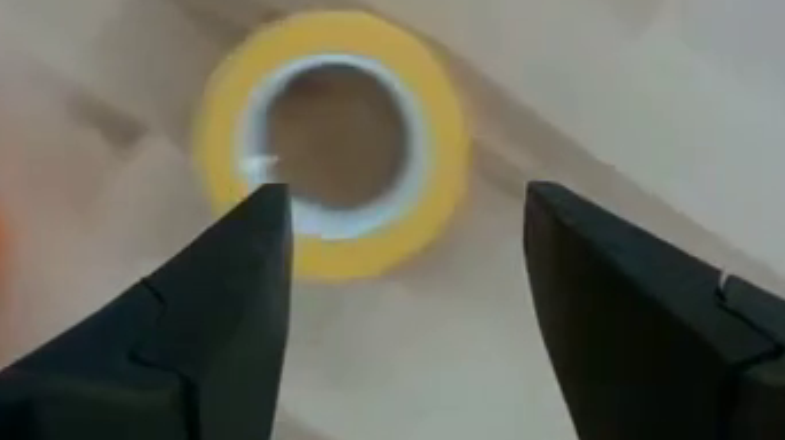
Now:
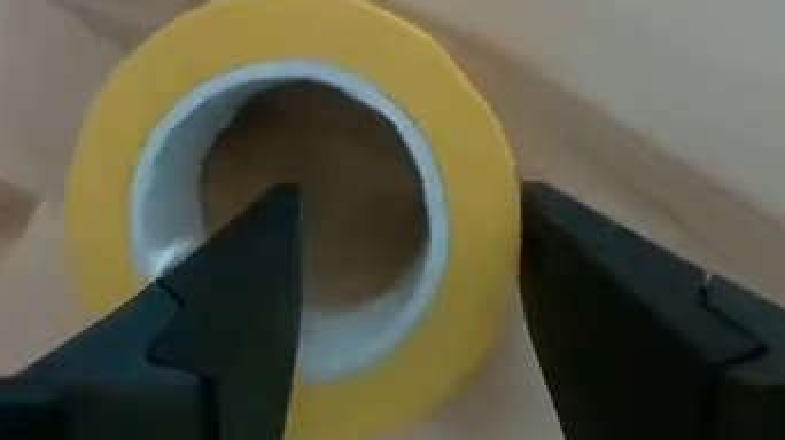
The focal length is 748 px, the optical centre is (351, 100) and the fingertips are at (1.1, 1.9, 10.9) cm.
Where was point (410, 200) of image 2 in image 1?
[398, 144]
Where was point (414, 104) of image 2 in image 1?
[416, 83]
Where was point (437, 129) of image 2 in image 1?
[427, 99]
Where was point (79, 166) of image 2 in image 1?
[201, 113]
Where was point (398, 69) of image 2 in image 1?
[408, 63]
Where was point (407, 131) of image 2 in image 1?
[405, 99]
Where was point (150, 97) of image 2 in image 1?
[260, 68]
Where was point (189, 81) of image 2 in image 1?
[286, 60]
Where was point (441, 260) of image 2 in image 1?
[424, 174]
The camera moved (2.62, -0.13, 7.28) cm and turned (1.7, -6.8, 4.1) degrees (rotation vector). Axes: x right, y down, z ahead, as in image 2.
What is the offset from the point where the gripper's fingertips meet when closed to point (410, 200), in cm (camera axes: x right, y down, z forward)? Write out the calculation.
Same point in image 1: (398, 144)
Lens distortion: small
Corrected for the turn = (398, 144) rotated by (-1.7, 6.8, -4.1) degrees = (492, 160)
Shift in x = 492 - 410 = 82 px
Pixels from centre = 492 - 351 = 141 px
Depth = (focal length × move right - pixels from centre × move ahead) / shift = (748 × 2.62 - 141 × 7.28) / 82 = (1959.76 - 1026.48) / 82 = 933.28 / 82 = 11.4 cm
Right of the camera = (x - centre x) × depth / focal length = (410 - 351) × 11.4 / 748 = 0.9 cm
Down from the camera = (y - centre y) × depth / focal length = (200 - 100) × 11.4 / 748 = 1.5 cm
Offset = (right, down, depth) - fingertips = (0.9, 1.5, 11.4) - (1.1, 1.9, 10.9) = (-0.2, -0.4, 0.5) cm
Between the fingers? yes
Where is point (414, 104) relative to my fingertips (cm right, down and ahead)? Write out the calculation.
Same point in image 1: (416, 83)
Lens distortion: small
Corrected for the turn = (416, 83) rotated by (-1.7, 6.8, -4.1) degrees = (506, 97)
Shift in x = 506 - 414 = 92 px
Pixels from centre = 506 - 351 = 155 px
Depth = (focal length × move right - pixels from centre × move ahead) / shift = (748 × 2.62 - 155 × 7.28) / 92 = (1959.76 - 1128.4) / 92 = 831.36 / 92 = 9.0 cm
Right of the camera = (x - centre x) × depth / focal length = (414 - 351) × 9.0 / 748 = 0.8 cm
Down from the camera = (y - centre y) × depth / focal length = (104 - 100) × 9.0 / 748 = 0.0 cm
Offset = (right, down, depth) - fingertips = (0.8, 0.0, 9.0) - (1.1, 1.9, 10.9) = (-0.3, -1.9, -1.9) cm
Between the fingers? no
